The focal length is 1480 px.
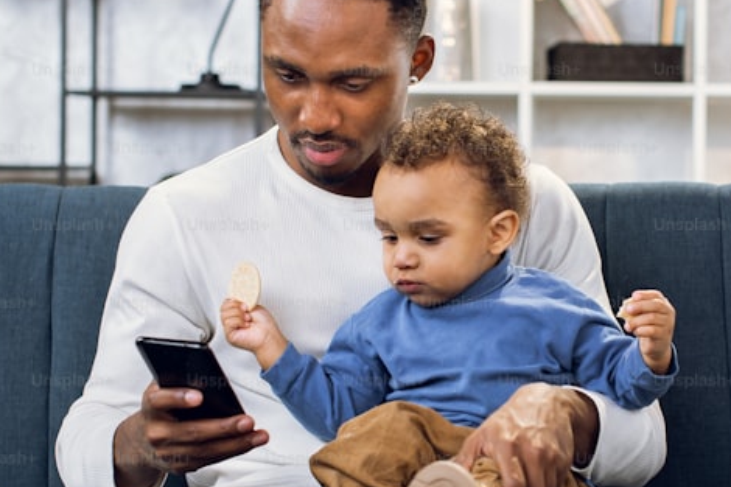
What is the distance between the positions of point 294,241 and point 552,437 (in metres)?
0.46

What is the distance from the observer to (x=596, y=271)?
1797 millimetres

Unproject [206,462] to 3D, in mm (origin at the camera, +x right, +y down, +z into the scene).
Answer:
(-163, 226, 1540)

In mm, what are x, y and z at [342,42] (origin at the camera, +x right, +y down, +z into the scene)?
(-26, -236, 1752)

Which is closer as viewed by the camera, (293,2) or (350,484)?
(350,484)

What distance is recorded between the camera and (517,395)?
5.01 ft

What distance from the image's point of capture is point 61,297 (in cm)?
201

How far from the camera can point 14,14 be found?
13.7 feet

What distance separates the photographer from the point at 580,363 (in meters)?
1.66

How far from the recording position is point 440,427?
1.56m

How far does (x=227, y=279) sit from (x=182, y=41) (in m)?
2.44

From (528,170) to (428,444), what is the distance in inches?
16.4

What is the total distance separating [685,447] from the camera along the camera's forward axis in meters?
1.91

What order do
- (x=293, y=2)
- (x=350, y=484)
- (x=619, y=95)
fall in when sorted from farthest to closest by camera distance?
1. (x=619, y=95)
2. (x=293, y=2)
3. (x=350, y=484)

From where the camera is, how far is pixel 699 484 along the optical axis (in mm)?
1905

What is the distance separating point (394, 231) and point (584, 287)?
0.87ft

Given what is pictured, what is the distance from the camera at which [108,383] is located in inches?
68.5

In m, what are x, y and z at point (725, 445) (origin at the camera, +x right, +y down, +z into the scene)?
(0.47, 0.26, 1.92)

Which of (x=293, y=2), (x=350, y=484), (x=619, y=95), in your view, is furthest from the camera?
(x=619, y=95)

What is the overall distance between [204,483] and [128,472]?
13cm

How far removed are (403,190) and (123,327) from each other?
38 cm

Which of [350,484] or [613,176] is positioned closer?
[350,484]

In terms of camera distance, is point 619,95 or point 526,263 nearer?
point 526,263
